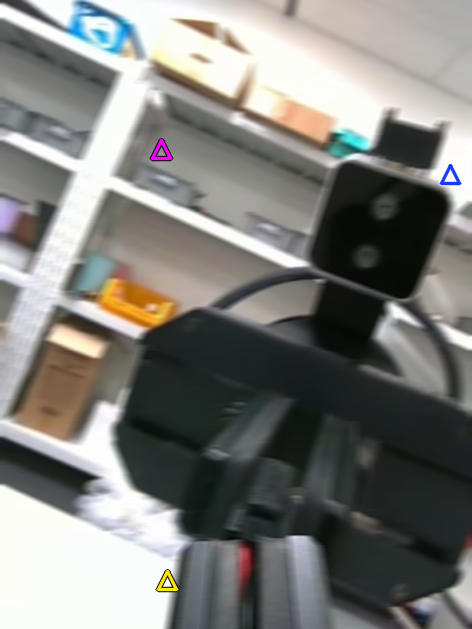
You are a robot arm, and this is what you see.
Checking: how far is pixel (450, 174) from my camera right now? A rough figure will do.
Approximately 2.66 m
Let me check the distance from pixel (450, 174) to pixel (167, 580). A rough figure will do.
Approximately 2.46 m
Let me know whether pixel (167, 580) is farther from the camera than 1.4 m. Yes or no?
No
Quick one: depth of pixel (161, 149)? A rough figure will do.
Approximately 2.50 m
